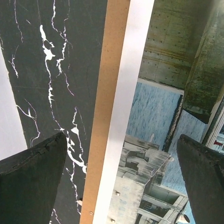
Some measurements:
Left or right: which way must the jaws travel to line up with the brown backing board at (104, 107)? left
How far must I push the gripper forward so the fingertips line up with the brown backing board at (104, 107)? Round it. 1 inch
